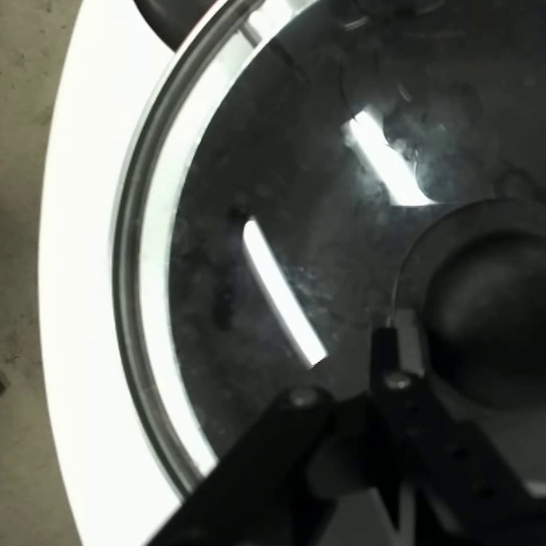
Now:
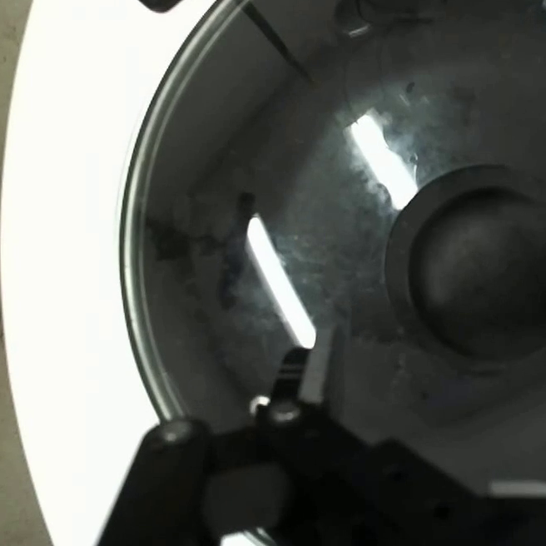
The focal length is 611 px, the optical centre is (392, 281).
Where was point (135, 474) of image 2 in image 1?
on the gripper
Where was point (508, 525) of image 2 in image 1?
on the gripper
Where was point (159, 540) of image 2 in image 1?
on the gripper
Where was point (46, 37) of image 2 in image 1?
[81, 84]
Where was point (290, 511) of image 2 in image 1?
on the gripper
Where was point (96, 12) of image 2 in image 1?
[130, 59]
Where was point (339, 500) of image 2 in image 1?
on the gripper
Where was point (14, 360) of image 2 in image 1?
[53, 396]
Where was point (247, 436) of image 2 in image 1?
on the gripper
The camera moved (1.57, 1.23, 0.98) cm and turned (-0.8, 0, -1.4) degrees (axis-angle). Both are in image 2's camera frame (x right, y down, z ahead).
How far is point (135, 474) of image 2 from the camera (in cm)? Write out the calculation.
Same point in image 1: it moves with the camera, so can't triangulate
Estimated depth: about 9.8 cm
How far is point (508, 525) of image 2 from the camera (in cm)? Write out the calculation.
Same point in image 1: it moves with the camera, so can't triangulate
Estimated depth: about 8.1 cm
